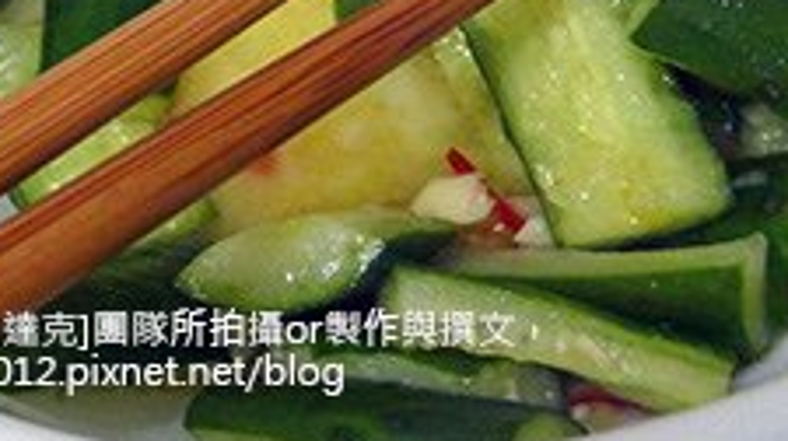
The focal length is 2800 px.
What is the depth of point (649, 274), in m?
0.303
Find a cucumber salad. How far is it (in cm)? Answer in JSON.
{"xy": [530, 117], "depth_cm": 31.9}
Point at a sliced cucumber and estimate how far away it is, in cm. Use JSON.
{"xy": [362, 425], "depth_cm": 29.8}
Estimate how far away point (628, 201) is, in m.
0.313
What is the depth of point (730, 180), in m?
0.317
